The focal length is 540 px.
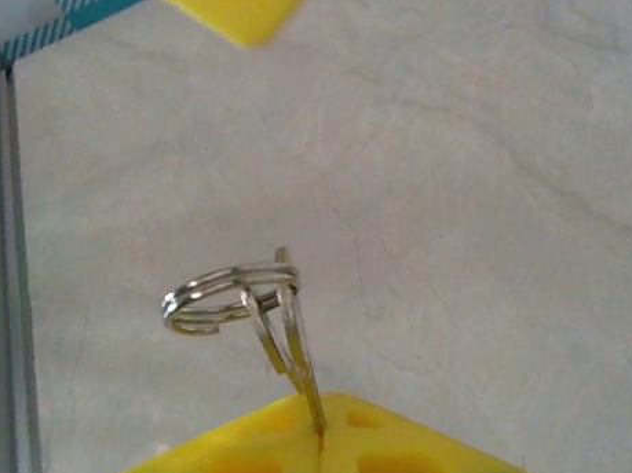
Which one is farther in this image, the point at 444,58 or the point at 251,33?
the point at 444,58

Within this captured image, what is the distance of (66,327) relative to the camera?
374 millimetres

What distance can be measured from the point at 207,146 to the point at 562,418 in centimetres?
30.9

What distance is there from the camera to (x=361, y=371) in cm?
31.2

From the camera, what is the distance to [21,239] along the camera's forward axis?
0.426m

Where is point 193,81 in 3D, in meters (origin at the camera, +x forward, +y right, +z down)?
(0.472, -0.108, -0.137)

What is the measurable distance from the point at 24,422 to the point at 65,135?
0.250 m

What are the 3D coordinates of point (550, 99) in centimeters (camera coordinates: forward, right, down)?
(37.5, 16.4, -9.6)

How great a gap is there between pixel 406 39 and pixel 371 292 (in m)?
0.225

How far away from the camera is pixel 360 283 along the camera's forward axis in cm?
34.0

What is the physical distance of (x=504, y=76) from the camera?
1.295 feet

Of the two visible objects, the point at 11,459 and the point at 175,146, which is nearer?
the point at 11,459

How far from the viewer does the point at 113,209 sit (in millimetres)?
418

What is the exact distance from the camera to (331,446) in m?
0.073

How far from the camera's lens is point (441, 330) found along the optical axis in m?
0.314

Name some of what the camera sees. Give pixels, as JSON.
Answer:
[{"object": "wire split ring", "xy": [229, 293]}, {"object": "small silvery key", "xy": [298, 358]}]

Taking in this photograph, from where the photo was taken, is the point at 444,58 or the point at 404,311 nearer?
the point at 404,311

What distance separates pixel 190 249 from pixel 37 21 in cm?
40.3
